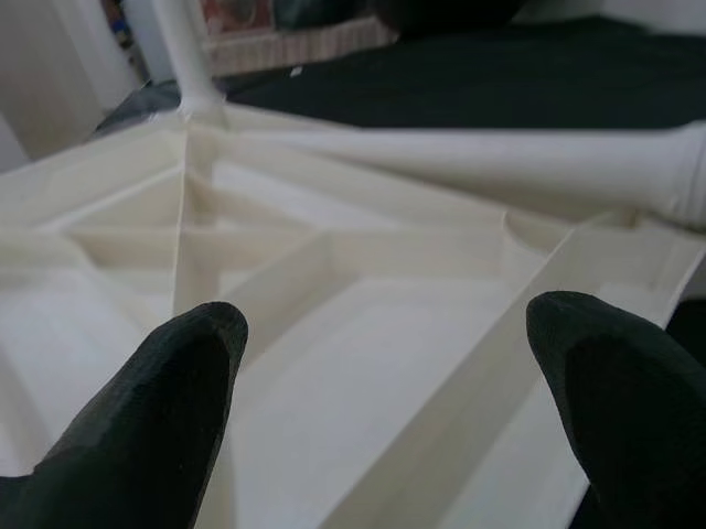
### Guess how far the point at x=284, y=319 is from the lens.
10.1 inches

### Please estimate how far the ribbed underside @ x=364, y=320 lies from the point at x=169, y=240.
5.7 inches

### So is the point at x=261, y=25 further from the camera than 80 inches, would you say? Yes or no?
no

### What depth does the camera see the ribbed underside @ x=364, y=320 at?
10.0 inches

